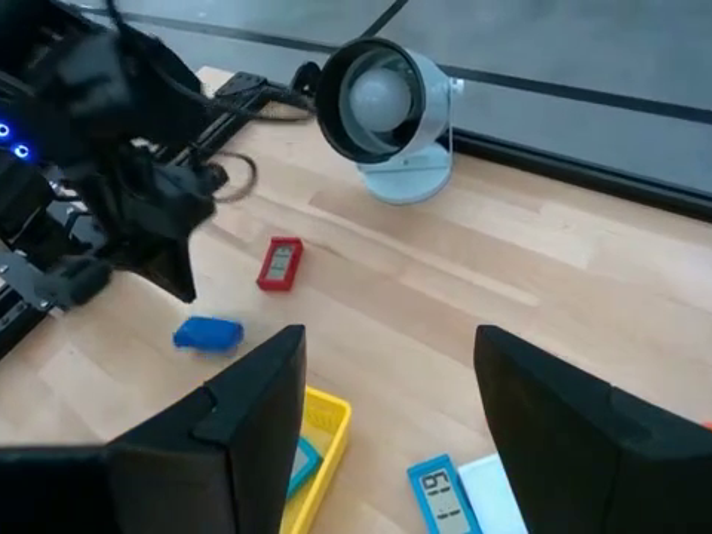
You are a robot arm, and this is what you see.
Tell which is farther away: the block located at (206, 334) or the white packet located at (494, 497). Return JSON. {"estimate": "block"}
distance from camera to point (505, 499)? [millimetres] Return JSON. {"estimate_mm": 347}
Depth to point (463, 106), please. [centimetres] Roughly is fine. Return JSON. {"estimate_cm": 192}
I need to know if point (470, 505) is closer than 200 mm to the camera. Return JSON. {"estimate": false}
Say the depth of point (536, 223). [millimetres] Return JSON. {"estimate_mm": 498}
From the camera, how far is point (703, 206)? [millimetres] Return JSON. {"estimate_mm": 453}
